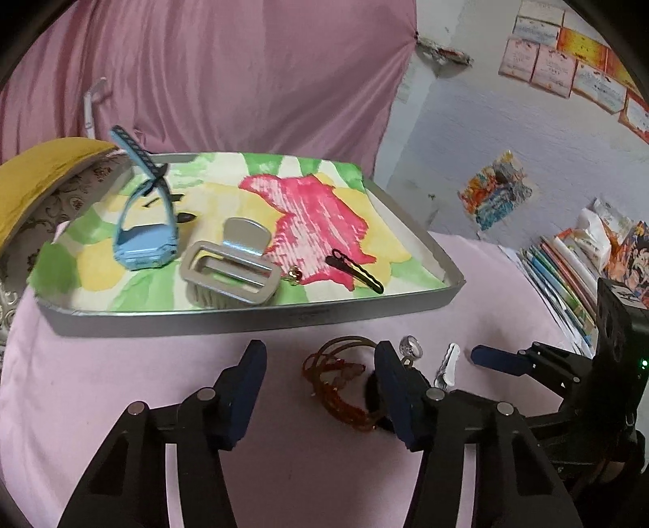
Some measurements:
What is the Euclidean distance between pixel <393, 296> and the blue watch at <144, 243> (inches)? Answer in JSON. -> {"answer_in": 7.3}
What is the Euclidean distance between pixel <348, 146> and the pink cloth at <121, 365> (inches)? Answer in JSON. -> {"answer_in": 54.1}
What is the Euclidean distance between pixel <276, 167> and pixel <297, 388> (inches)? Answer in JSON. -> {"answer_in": 11.1}
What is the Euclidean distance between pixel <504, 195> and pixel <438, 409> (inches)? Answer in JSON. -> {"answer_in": 44.0}
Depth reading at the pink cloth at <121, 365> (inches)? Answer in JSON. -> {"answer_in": 4.2}
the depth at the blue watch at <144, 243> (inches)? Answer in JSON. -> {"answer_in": 5.9}
